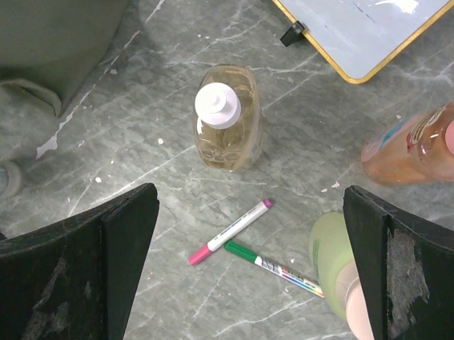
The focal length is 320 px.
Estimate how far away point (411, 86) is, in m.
0.392
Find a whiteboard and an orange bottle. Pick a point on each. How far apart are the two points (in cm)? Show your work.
Whiteboard: at (362, 10), depth ≈ 34.1 cm
Orange bottle: at (443, 144), depth ≈ 21.7 cm
Offset across the image ≈ 15.0 cm
Depth offset = 34.1 − 21.7 = 12.4 cm
Total distance = √(offset across the image² + depth offset²) = √(15.0² + 12.4²) = 19.5 cm
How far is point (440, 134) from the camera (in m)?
0.218
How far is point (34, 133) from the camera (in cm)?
41.1
